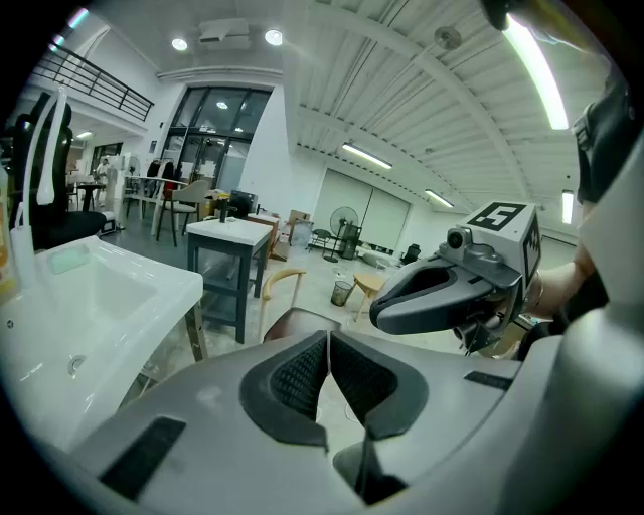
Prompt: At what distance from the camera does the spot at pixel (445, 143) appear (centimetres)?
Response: The spot at pixel (445, 143) sits about 178.5 centimetres away.

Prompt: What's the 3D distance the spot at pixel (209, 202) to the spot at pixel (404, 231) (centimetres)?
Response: Straight line: 637.7 centimetres.

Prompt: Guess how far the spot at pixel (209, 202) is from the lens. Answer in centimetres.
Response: That's 328.6 centimetres.

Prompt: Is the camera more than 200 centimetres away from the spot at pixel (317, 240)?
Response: yes

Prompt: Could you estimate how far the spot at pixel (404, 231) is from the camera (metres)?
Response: That's 5.383 metres.

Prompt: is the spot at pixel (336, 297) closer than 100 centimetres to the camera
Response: no

